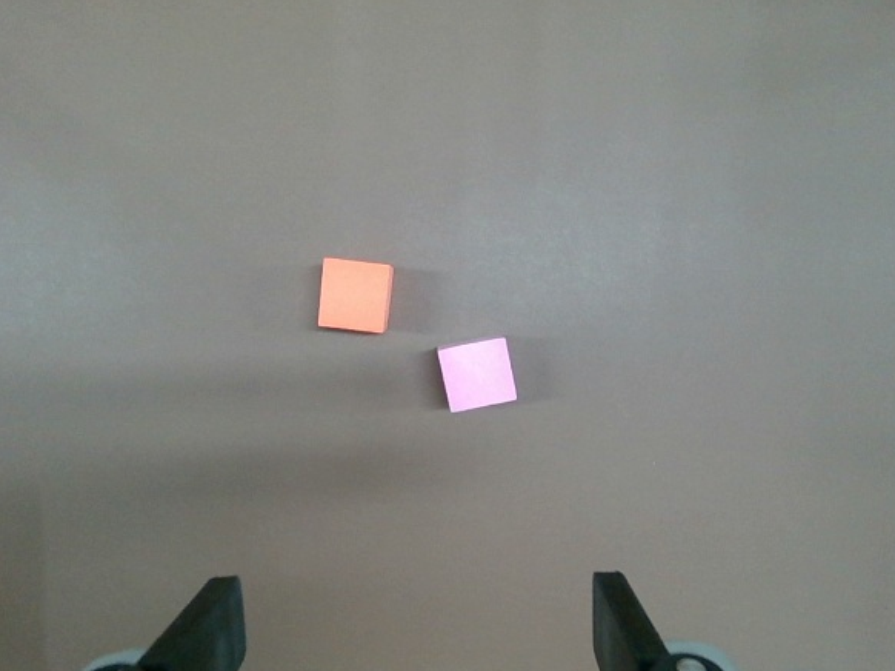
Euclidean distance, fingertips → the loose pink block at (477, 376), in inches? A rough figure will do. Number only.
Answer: 15
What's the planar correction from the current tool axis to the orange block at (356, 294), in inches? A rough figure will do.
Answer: 3 left, then 3 up
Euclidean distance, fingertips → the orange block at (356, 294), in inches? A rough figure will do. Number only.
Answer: 16
